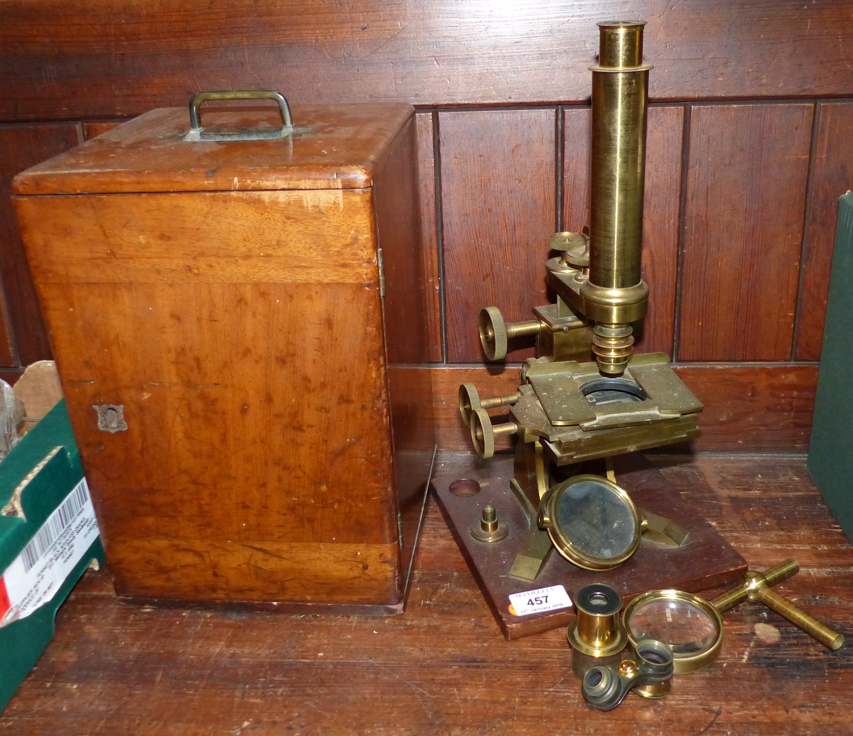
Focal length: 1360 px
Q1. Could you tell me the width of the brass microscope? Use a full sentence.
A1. From the image, the width of the brass microscope is estimated at 144 mm.

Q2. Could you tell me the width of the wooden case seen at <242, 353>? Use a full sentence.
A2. From the image, the width of the wooden case seen at <242, 353> is estimated at 268 mm.

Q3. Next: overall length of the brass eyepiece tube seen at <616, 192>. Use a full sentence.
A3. Taking its longest dimension, the brass eyepiece tube seen at <616, 192> measures about 254 mm.

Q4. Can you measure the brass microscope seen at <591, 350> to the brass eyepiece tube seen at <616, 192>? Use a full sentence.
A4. A string stretched from the brass microscope seen at <591, 350> to the brass eyepiece tube seen at <616, 192> would measure 143 mm.

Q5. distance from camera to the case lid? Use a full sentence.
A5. The distance from the camera to the case lid is 959 mm.

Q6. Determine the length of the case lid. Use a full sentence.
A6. The overall length of the case lid works out to 277 mm.

